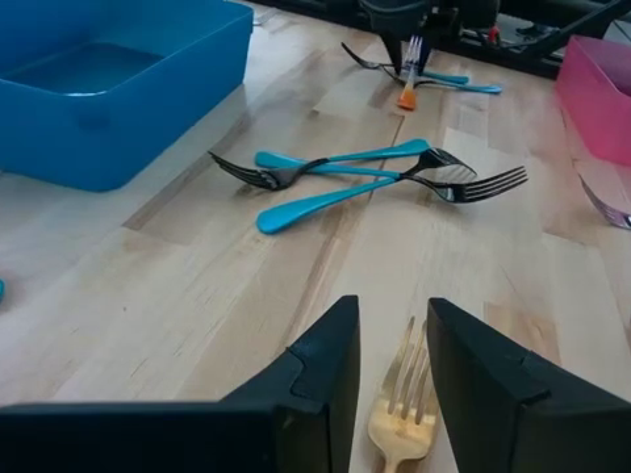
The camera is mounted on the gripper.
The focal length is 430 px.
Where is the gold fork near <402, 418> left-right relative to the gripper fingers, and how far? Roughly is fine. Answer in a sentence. The sideways correction needed to align the end effector with the gold fork near <402, 418> is 1 centimeter to the right.
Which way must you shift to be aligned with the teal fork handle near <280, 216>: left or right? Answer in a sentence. To reach the teal fork handle near <280, 216>, the hand has to go left.
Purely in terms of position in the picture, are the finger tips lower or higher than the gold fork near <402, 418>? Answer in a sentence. The finger tips are higher in the picture.
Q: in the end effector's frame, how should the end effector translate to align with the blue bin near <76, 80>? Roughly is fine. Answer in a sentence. Before approaching the blue bin, the arm must first move 26 centimeters to the left and 6 centimeters up.
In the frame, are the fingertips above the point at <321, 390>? Yes.
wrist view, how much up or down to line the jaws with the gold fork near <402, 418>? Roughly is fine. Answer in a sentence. To line the gripper up with the gold fork near <402, 418> in its own frame, it must move 8 centimeters down.
